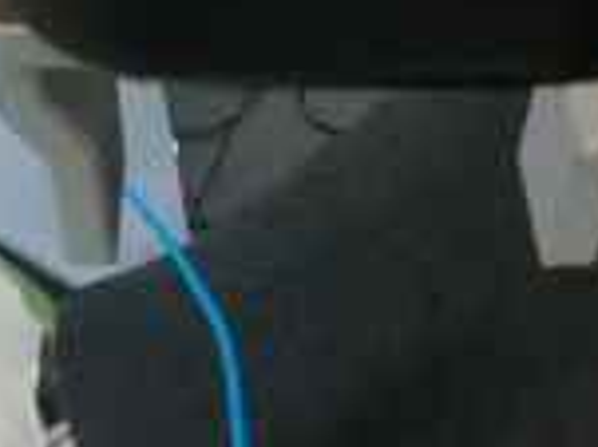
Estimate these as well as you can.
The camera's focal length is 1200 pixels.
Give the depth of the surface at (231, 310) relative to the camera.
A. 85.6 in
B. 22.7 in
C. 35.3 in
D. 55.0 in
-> C. 35.3 in
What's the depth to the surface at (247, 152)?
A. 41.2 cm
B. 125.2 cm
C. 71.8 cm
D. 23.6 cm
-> B. 125.2 cm
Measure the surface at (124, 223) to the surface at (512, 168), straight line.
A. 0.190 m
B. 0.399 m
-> B. 0.399 m
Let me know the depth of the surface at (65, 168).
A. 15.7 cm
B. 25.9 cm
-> A. 15.7 cm
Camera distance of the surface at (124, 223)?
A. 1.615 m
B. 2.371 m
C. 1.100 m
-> C. 1.100 m
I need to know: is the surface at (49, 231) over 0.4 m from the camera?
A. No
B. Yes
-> B. Yes
